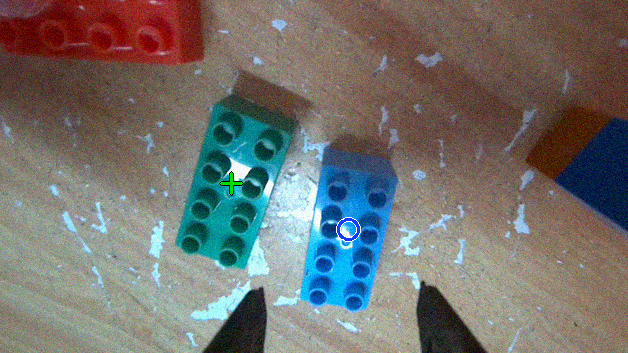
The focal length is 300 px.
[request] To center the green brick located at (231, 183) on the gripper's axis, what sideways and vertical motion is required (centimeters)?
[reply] Left: 5 cm and up: 2 cm.
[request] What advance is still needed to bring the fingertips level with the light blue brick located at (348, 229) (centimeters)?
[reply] Roughly 4 cm.
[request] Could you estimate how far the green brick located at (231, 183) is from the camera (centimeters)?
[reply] Roughly 12 cm.
